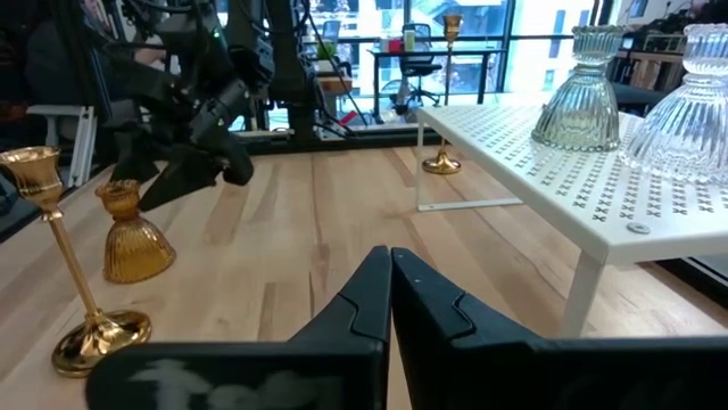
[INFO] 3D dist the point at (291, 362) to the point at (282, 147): 73.0 cm
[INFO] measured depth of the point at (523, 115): 40.3 cm
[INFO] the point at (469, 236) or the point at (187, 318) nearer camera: the point at (187, 318)
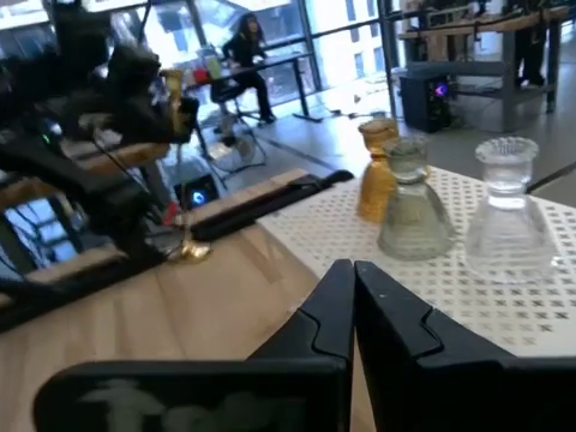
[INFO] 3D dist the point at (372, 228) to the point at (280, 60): 481.0 cm
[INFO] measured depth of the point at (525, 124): 305.7 cm
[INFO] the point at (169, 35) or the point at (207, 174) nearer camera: the point at (207, 174)
